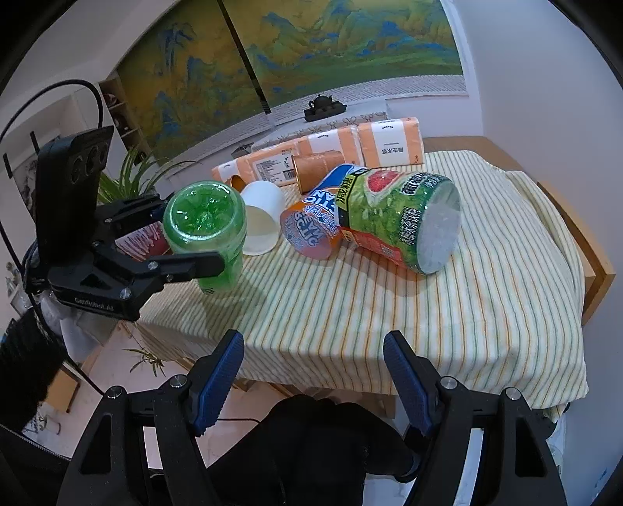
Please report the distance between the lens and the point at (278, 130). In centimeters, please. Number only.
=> 126.8
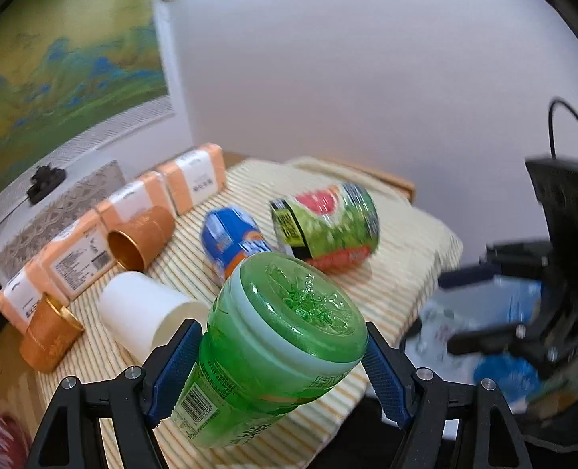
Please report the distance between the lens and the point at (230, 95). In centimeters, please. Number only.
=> 120.9
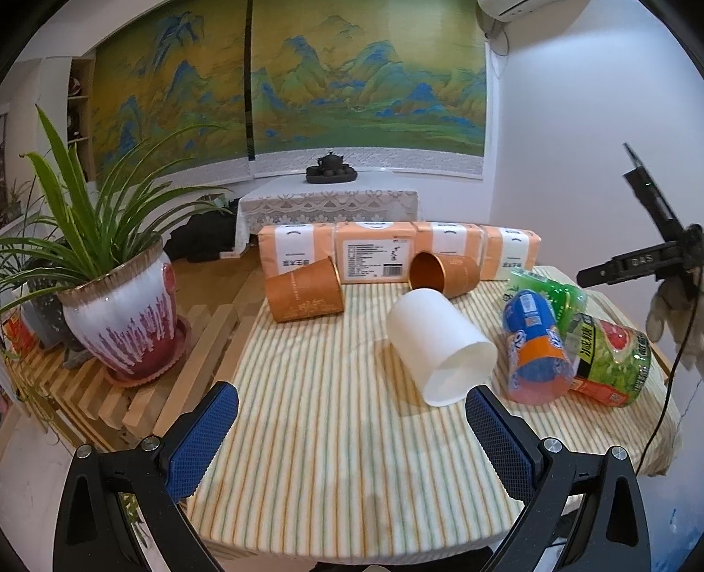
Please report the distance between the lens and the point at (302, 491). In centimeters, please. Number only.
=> 15.6
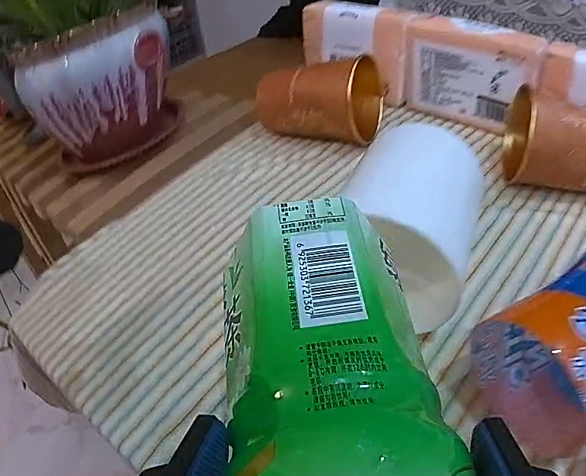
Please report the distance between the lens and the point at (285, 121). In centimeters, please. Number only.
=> 36.0
